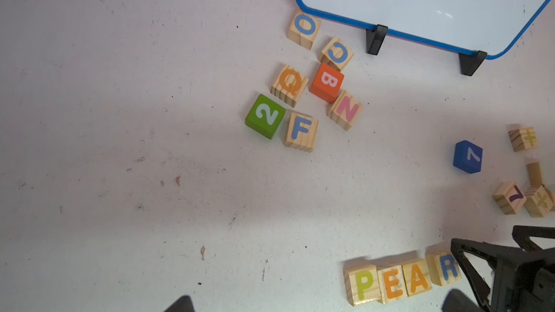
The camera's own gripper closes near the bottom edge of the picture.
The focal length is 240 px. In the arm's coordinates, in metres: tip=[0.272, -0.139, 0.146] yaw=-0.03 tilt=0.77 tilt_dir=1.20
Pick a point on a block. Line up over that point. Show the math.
Block: at (328, 81)
Spot straight below the gripper: (264, 269)
Offset right in the picture ≈ 0.059 m
Offset up in the picture ≈ 0.181 m
Picture right, in the arm's axes = (cos(yaw), sin(yaw)) = (cos(-0.03), sin(-0.03)) = (1.000, -0.030)
Picture up, in the arm's axes = (-sin(yaw), cos(yaw)) = (0.030, 1.000)
Move = offset right · picture right + offset up · picture up = 0.059 · (1.000, -0.030) + 0.181 · (0.030, 1.000) = (0.064, 0.179) m
New position = tip + move = (0.272, -0.139) + (0.064, 0.179) = (0.336, 0.040) m
Distance to move = √(0.064² + 0.179²) = 0.190 m
Lined up before the move (within 0.02 m)? 0.190 ≥ 0.02, so no
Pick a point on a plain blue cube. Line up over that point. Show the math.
Plain blue cube: at (468, 152)
Spot straight below the gripper: (264, 269)
Offset right in the picture ≈ 0.243 m
Offset up in the picture ≈ 0.121 m
Picture right, in the arm's axes = (cos(yaw), sin(yaw)) = (cos(-0.03), sin(-0.03)) = (1.000, -0.030)
Picture up, in the arm's axes = (-sin(yaw), cos(yaw)) = (0.030, 1.000)
Move = offset right · picture right + offset up · picture up = 0.243 · (1.000, -0.030) + 0.121 · (0.030, 1.000) = (0.247, 0.114) m
New position = tip + move = (0.272, -0.139) + (0.247, 0.114) = (0.519, -0.025) m
Distance to move = √(0.247² + 0.114²) = 0.272 m
Lined up before the move (within 0.02 m)? 0.272 ≥ 0.02, so no
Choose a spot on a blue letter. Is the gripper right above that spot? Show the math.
Blue letter: at (299, 119)
Spot straight below the gripper: (264, 269)
Offset right in the picture ≈ 0.028 m
Offset up in the picture ≈ 0.135 m
Picture right, in the arm's axes = (cos(yaw), sin(yaw)) = (cos(-0.03), sin(-0.03)) = (1.000, -0.030)
Picture up, in the arm's axes = (-sin(yaw), cos(yaw)) = (0.030, 1.000)
Move = offset right · picture right + offset up · picture up = 0.028 · (1.000, -0.030) + 0.135 · (0.030, 1.000) = (0.032, 0.134) m
New position = tip + move = (0.272, -0.139) + (0.032, 0.134) = (0.304, -0.005) m
Distance to move = √(0.032² + 0.134²) = 0.138 m
Lined up (within 0.02 m)? 0.138 ≥ 0.02, so no
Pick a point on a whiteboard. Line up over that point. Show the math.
Whiteboard: at (454, 15)
Spot straight below the gripper: (264, 269)
Offset right in the picture ≈ 0.206 m
Offset up in the picture ≈ 0.266 m
Picture right, in the arm's axes = (cos(yaw), sin(yaw)) = (cos(-0.03), sin(-0.03)) = (1.000, -0.030)
Picture up, in the arm's axes = (-sin(yaw), cos(yaw)) = (0.030, 1.000)
Move = offset right · picture right + offset up · picture up = 0.206 · (1.000, -0.030) + 0.266 · (0.030, 1.000) = (0.214, 0.260) m
New position = tip + move = (0.272, -0.139) + (0.214, 0.260) = (0.486, 0.121) m
Distance to move = √(0.214² + 0.260²) = 0.337 m
Lined up before the move (within 0.02 m)? 0.337 ≥ 0.02, so no
